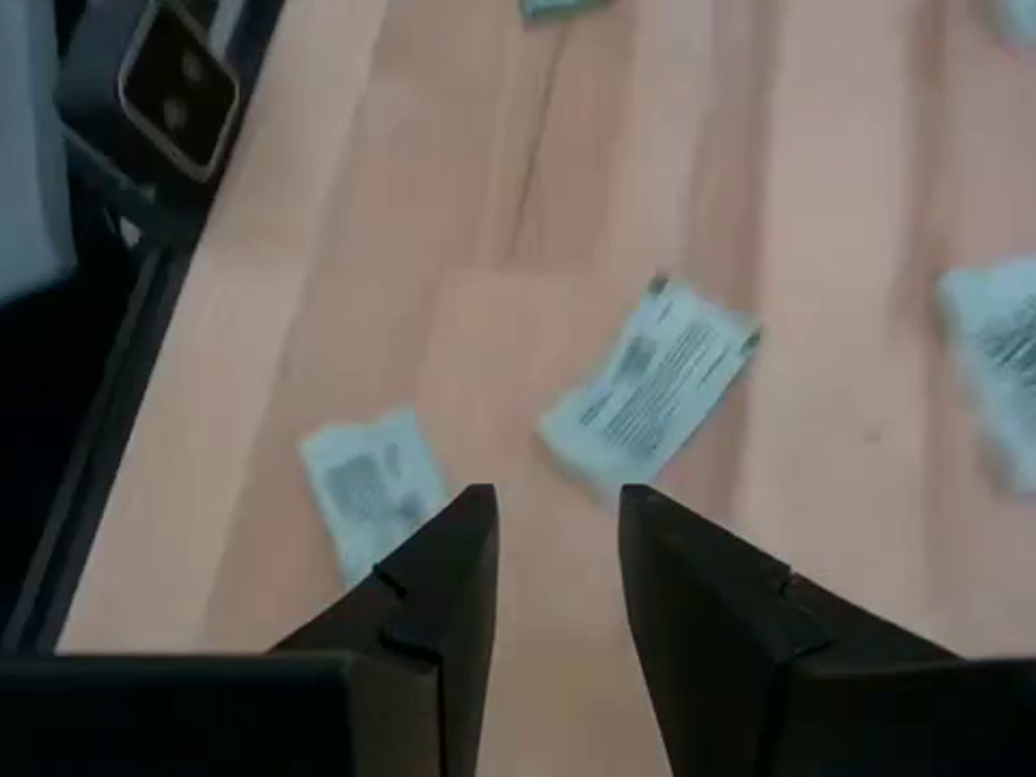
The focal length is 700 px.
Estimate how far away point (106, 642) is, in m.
0.20
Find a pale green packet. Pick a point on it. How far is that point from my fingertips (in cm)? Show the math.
Where the fingertips would meet: at (554, 511), depth ≈ 10.9 cm
Pale green packet: at (376, 478), depth ≈ 19.9 cm
Ahead = object depth − fingertip depth = 19.9 − 10.9 = 9.0 cm
Right of the fingertips ≈ -4.2 cm
Down from the fingertips ≈ 0.6 cm
Distance = √(ahead² + right² + down²) = √(9.0² + (-4.2)² + 0.6²) = 9.9 cm
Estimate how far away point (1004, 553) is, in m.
0.16
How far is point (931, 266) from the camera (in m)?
0.19
